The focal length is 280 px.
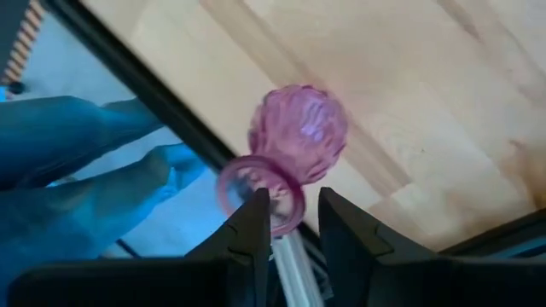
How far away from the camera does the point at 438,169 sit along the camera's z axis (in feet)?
0.630

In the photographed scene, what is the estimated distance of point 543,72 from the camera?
15.1cm

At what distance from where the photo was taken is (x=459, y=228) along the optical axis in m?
0.206

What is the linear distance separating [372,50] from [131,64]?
7.66 inches

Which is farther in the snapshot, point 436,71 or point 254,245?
point 436,71

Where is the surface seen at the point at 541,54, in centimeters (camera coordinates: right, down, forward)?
(14.5, -5.3, 14.8)

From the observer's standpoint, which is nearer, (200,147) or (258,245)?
(258,245)

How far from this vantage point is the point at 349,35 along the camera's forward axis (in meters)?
0.174

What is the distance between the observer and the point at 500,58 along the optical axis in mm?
154

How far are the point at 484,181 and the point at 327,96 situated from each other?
12.1 centimetres

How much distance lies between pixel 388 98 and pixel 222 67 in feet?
0.405

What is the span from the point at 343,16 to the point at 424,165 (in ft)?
0.380

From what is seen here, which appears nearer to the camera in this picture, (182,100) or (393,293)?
(393,293)

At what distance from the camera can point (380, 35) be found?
0.552 ft

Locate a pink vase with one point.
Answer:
(294, 141)

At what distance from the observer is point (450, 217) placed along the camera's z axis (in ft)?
0.671

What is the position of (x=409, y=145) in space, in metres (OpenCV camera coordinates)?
(0.096, -0.005, 0.192)

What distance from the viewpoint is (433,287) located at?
37mm
